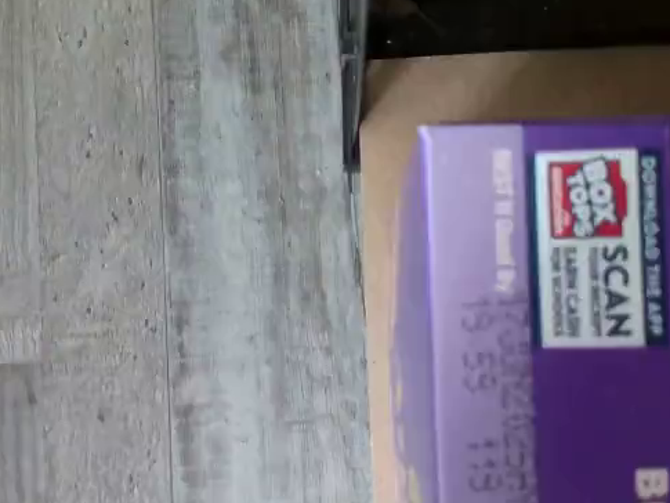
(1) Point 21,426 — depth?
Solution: It's about 38 centimeters away.
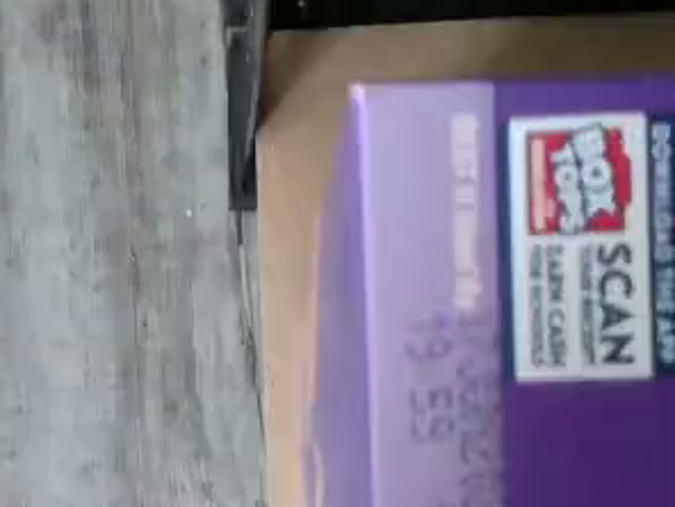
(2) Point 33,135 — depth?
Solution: It's about 40 centimeters away.
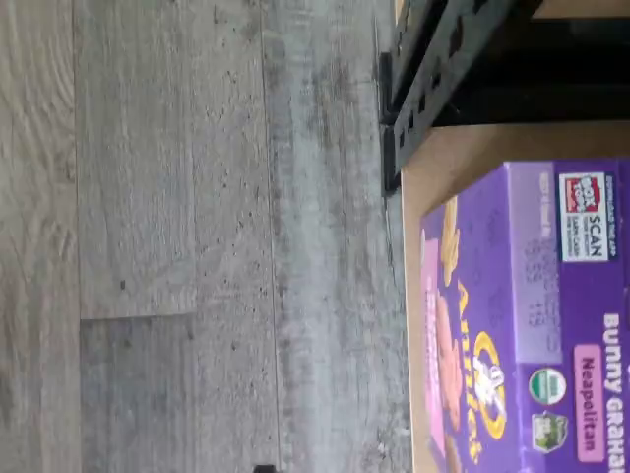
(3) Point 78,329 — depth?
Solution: It's about 44 centimeters away.
